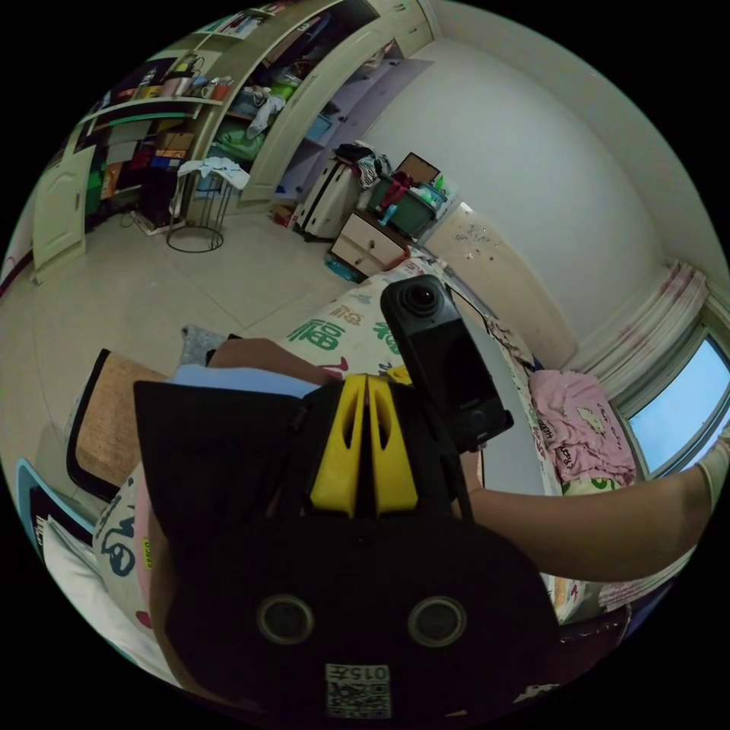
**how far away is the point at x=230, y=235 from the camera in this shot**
1.49 m

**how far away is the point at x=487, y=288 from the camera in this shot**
2.07 m

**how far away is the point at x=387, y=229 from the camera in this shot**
1.75 m

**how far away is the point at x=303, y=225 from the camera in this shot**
1.98 m

